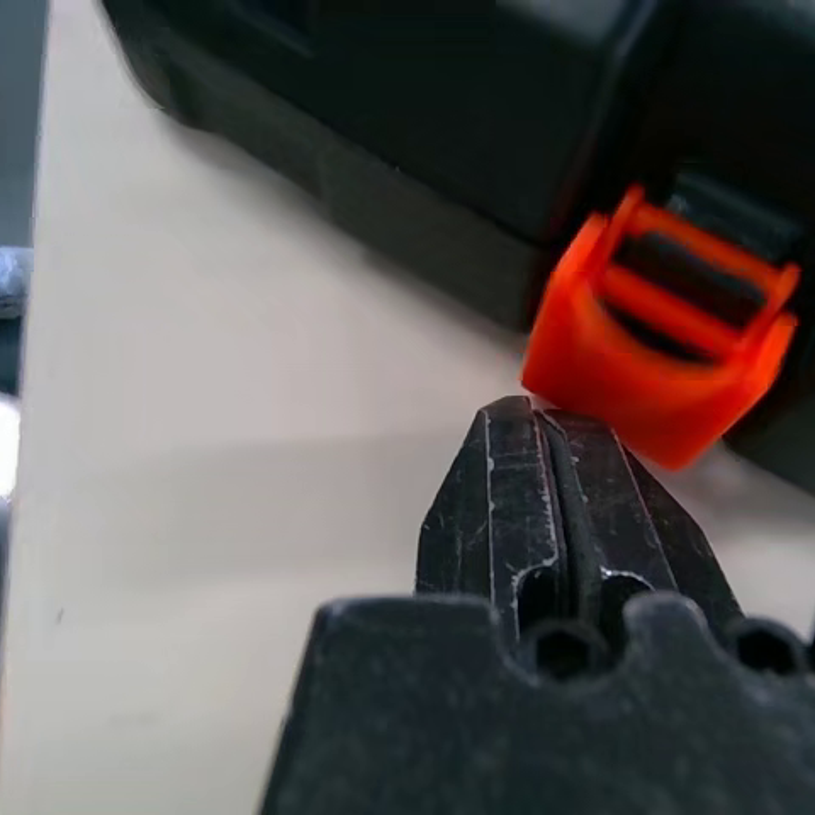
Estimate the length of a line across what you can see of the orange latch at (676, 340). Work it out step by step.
Physical size: about 3.0 cm
Edges: (551, 277), (769, 387)
Size in the image = sqrt((769 - 551)^2 + (387 - 277)^2) = 244 px
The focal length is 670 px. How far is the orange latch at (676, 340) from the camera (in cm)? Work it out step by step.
Distance = focal length * physical size / size in the image = 670 * 3.0 / 244 = 8.2 cm
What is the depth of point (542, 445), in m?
0.09
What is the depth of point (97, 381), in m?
0.10
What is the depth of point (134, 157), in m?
0.13
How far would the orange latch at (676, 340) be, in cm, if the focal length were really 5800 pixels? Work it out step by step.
Distance = focal length * physical size / size in the image = 5800 * 3.0 / 244 = 71.3 cm
